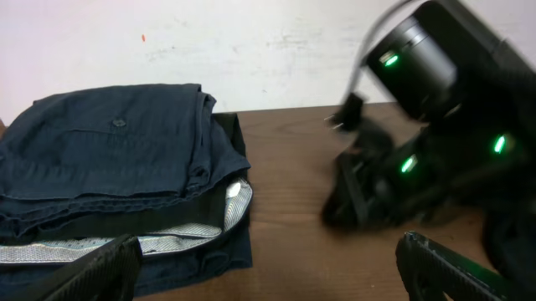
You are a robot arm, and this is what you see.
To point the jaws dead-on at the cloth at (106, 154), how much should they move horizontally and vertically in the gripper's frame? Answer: 175 millimetres left; 59 millimetres down
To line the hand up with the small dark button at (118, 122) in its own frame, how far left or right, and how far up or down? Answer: 180 millimetres left; 39 millimetres down
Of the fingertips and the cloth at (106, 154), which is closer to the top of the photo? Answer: the cloth at (106, 154)
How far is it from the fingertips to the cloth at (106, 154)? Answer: 263 millimetres
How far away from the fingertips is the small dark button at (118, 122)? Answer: 297 millimetres
